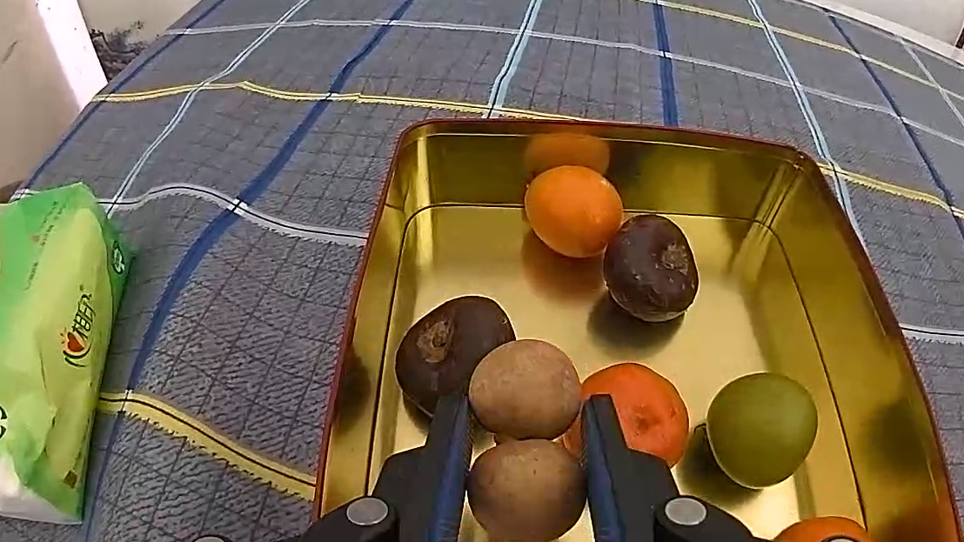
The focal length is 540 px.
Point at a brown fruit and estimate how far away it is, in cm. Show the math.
Pixel: (649, 261)
Edges: (632, 218), (666, 319)
Apparent span = sqrt((666 - 632)**2 + (319 - 218)**2) = 107 px
Actual span ~ 4.0 cm
Depth = focal length * actual span / apparent span = 540 * 4.0 / 107 = 20.2 cm
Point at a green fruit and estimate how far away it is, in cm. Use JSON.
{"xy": [759, 422], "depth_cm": 14.9}
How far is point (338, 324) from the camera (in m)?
0.196
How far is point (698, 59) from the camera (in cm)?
35.8
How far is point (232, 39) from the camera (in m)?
0.359
